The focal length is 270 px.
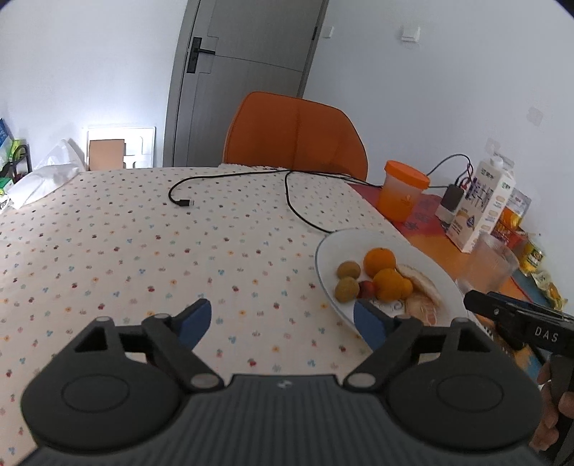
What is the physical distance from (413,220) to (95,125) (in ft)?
5.663

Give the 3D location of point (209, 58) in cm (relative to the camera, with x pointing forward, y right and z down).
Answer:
(127.7, -44.3, -107.6)

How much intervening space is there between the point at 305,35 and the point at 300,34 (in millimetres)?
35

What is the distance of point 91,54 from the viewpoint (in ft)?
3.096

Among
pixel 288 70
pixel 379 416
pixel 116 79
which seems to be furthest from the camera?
pixel 288 70

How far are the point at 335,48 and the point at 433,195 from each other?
1125 mm

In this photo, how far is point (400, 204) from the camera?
1.652 ft

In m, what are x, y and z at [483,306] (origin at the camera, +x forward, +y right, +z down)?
(0.167, 0.162, 0.055)

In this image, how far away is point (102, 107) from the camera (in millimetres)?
1179

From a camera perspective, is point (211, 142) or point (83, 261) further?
point (211, 142)

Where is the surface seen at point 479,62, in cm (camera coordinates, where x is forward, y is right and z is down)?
(58.4, 68.4, -62.1)

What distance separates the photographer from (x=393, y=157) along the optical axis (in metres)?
1.051

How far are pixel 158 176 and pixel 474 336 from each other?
19.57 inches

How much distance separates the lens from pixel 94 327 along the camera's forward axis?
0.076m

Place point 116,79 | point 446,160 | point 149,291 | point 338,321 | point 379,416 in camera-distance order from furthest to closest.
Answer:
point 116,79 > point 446,160 > point 338,321 > point 149,291 > point 379,416

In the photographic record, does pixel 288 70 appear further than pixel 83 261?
Yes

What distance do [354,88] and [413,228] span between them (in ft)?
3.377

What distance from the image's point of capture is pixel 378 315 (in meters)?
0.115

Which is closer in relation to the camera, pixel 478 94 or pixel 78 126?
pixel 478 94

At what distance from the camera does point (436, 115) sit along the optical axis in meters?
0.814

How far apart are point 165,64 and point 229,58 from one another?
1.272 feet

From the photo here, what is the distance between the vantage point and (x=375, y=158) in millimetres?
1149

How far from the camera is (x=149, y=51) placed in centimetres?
111.1
